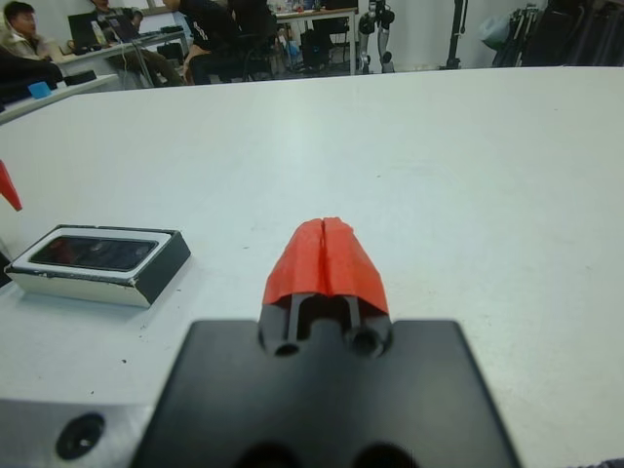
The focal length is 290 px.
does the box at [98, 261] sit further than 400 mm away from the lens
No
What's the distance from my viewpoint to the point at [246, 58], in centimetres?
215.5 cm
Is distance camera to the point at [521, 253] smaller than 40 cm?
Yes
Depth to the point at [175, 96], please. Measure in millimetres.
600 mm
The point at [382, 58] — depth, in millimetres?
2342 mm
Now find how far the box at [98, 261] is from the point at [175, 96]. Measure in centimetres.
56.3 cm
